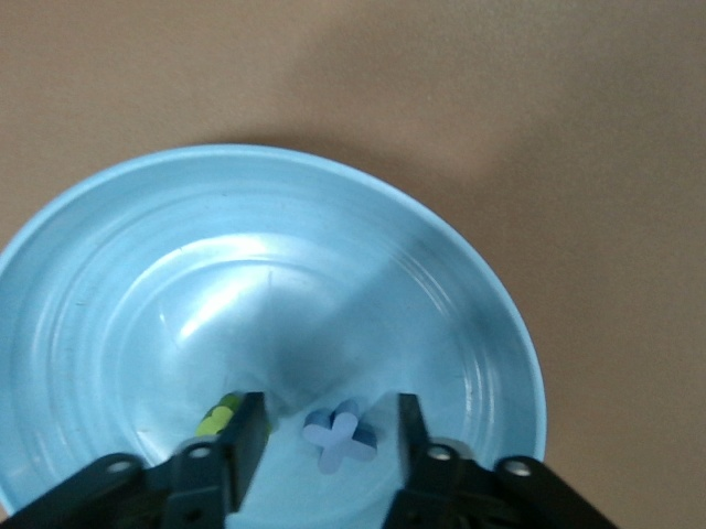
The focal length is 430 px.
Tell me the horizontal and vertical moves to align the end effector with the plate at 276,255. Use centimetres.
left: 1.8; up: 6.8
Tell me the horizontal and vertical moves to align the end effector with the blue x-shaped letter at 343,438. Use centimetres.
right: 0.5; down: 0.2
